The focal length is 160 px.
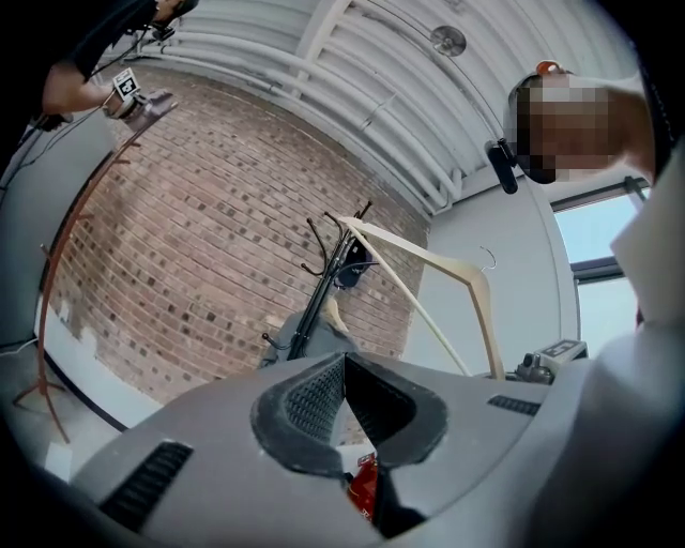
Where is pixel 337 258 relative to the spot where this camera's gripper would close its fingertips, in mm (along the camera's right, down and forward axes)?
(-34, -120, 595)

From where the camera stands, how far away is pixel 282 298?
84.5cm

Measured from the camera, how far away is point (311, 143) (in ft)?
3.474

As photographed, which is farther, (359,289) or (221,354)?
(359,289)

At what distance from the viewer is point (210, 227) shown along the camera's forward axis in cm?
69.7

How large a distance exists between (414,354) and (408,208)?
53.53 inches

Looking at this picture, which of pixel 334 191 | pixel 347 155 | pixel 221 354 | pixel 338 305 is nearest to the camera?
pixel 221 354

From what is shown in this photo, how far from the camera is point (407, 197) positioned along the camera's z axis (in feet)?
4.984

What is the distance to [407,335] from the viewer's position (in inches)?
49.83

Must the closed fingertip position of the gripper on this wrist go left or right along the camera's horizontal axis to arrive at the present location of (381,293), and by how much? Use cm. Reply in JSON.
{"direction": "right", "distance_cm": 27.5}

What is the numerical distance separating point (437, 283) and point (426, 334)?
451 millimetres

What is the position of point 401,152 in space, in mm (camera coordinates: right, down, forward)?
(472, -982, 1088)

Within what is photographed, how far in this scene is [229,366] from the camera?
661mm

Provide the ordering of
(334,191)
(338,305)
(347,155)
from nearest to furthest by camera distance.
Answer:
(338,305), (334,191), (347,155)

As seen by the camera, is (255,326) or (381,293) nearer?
(255,326)

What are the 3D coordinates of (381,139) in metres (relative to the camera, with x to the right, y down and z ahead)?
(0.290, -1.023, 1.009)

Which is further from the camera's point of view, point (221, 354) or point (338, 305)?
point (338, 305)

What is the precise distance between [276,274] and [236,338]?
401 mm

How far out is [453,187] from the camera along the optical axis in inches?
44.60

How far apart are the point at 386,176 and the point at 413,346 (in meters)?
1.560

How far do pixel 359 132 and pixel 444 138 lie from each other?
0.805 metres

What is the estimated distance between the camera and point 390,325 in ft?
3.891

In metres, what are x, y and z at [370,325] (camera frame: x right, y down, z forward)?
(0.192, 0.370, 1.098)

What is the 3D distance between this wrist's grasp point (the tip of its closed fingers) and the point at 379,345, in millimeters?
1140

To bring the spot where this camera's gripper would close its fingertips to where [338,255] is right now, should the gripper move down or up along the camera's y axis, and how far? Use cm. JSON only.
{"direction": "up", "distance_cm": 13.4}

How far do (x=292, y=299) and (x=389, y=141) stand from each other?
1335 millimetres

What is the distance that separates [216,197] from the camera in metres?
0.720
